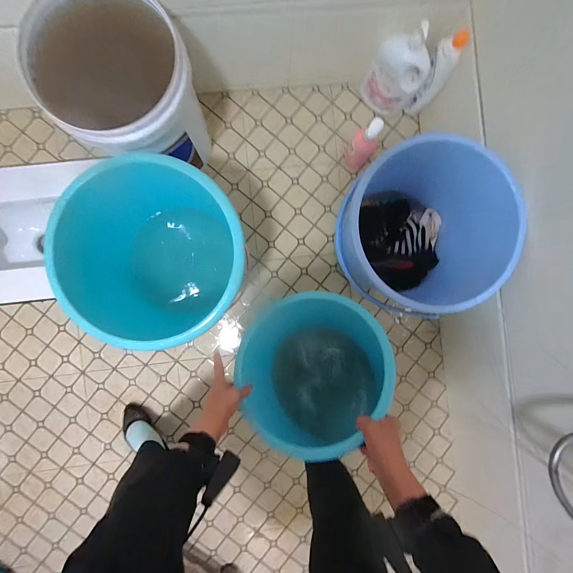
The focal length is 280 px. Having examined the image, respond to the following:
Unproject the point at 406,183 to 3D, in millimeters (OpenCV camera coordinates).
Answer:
(326, -279, 757)

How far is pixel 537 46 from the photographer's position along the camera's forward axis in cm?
54.1

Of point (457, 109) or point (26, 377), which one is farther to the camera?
point (26, 377)

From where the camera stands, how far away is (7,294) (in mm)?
1038

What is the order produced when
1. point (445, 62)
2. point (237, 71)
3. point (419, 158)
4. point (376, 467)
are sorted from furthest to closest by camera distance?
point (237, 71) → point (445, 62) → point (419, 158) → point (376, 467)

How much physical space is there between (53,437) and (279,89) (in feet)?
4.50

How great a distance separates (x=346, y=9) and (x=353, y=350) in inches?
35.58

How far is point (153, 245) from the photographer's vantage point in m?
0.76

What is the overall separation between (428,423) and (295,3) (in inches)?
51.97

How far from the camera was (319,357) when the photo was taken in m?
0.76

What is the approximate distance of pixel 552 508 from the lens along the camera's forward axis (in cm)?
61.7

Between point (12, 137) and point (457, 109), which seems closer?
point (457, 109)

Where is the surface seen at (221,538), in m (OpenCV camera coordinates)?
(-0.220, 0.860, 0.954)

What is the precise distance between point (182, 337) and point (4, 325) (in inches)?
31.23

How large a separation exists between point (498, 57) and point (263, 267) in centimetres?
77.2

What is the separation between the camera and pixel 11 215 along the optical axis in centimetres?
101.6

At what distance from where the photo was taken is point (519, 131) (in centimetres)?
60.2

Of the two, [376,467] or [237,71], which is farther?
[237,71]

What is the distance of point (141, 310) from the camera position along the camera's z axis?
28.39 inches

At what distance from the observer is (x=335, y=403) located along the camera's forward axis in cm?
73.5

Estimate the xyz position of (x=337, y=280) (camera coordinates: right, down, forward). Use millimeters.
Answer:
(171, -19, 934)

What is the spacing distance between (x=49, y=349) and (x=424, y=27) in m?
1.42

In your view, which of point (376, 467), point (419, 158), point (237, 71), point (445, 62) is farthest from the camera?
point (237, 71)
